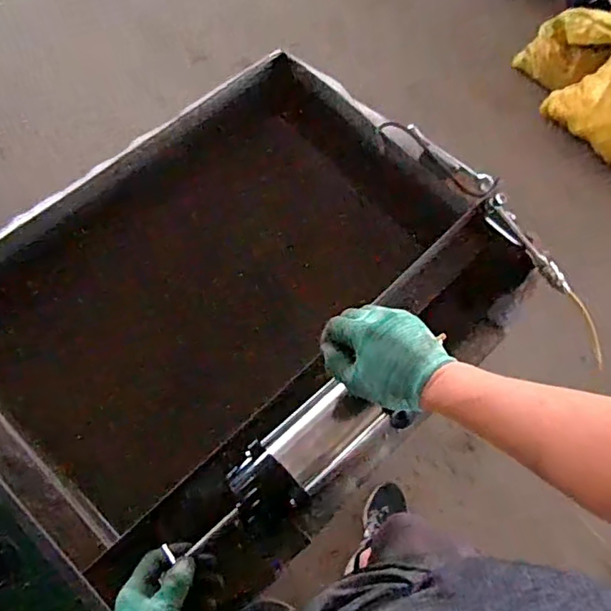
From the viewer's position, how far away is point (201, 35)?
6.159 feet

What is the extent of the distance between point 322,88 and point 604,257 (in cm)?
150.1

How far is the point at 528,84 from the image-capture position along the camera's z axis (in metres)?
2.00

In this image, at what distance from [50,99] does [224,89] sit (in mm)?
1180

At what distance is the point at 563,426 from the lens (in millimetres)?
439

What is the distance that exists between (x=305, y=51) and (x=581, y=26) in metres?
0.88

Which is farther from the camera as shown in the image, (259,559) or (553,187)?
(553,187)

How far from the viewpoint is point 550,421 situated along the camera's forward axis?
44.8 cm

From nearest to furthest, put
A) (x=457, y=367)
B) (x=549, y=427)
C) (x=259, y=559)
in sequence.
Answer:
(x=549, y=427) → (x=457, y=367) → (x=259, y=559)

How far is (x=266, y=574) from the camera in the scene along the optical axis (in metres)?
0.61

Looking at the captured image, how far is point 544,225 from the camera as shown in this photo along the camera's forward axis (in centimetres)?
209.7

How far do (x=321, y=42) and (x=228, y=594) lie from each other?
1.94 m

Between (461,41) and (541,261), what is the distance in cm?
145.0

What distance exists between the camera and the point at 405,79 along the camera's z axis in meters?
2.09

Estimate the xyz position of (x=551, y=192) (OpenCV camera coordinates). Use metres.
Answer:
(0.861, -0.387, 2.039)

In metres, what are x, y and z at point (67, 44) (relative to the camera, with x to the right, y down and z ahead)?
(-0.781, -0.845, 1.925)

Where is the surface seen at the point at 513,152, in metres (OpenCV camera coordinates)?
(0.730, -0.527, 2.057)

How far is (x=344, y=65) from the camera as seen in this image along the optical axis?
2097mm

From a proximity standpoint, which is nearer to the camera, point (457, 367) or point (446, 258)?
point (457, 367)

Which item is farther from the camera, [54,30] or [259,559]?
[54,30]

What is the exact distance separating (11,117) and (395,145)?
140.2 cm

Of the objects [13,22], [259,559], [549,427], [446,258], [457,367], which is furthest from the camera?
[13,22]

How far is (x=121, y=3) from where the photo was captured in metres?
2.02
